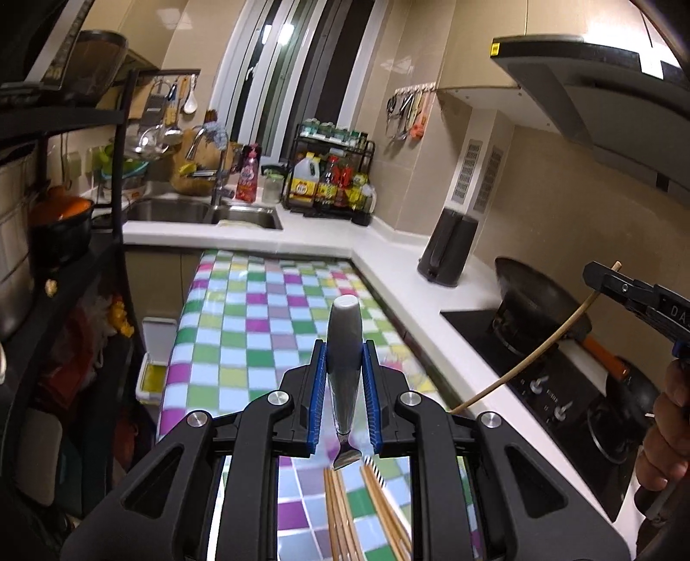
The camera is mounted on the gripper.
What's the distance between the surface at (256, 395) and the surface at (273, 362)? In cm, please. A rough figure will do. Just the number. 8
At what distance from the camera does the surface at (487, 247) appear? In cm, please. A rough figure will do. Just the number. 106
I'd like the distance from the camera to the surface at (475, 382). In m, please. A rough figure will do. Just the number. 0.45
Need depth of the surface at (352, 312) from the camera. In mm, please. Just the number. 107
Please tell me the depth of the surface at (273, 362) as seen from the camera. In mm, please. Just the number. 455
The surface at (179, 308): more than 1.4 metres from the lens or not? nope
